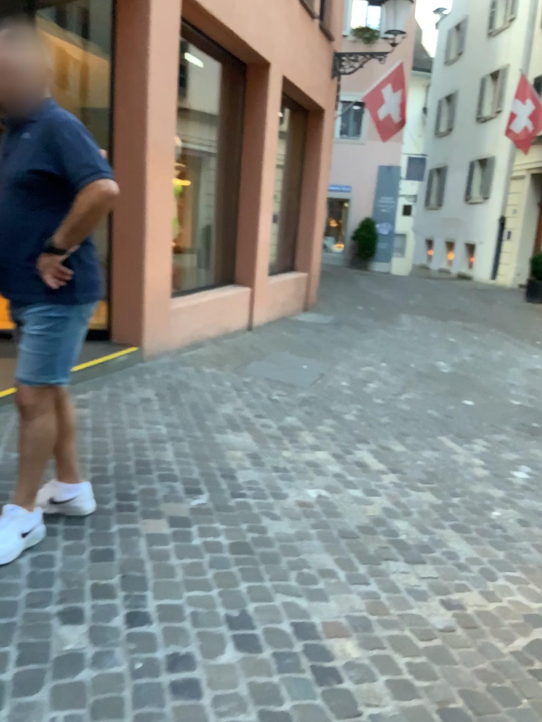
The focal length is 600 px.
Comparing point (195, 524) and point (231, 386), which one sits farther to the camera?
point (231, 386)

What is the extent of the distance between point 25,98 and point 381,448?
2.83 metres

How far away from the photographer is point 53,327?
2.05 metres

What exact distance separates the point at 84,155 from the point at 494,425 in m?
3.76

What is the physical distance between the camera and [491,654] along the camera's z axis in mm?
1975

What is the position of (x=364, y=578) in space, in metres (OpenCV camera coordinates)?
(0.36, 0.85, 2.28)

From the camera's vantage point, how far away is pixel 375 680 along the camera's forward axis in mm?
1740

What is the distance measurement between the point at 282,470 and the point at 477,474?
50.6 inches

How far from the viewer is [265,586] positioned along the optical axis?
82.8 inches

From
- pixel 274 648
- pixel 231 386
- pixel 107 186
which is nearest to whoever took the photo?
pixel 274 648

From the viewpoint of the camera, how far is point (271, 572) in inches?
86.5

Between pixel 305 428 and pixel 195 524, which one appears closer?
pixel 195 524

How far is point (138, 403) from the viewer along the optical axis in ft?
12.8

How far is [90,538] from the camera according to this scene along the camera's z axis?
2.23m

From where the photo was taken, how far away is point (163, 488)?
2.74m

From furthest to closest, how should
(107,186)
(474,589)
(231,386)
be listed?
(231,386), (474,589), (107,186)

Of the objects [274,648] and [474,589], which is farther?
[474,589]

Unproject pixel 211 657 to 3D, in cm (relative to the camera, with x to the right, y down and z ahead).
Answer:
(-16, 86, 171)

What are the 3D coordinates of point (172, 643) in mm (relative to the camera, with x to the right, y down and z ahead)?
(-282, 837, 1739)

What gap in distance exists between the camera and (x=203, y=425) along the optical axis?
3664mm

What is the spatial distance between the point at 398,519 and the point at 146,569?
51.1 inches

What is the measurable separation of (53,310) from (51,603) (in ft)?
3.06

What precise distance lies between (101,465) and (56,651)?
1.30 meters
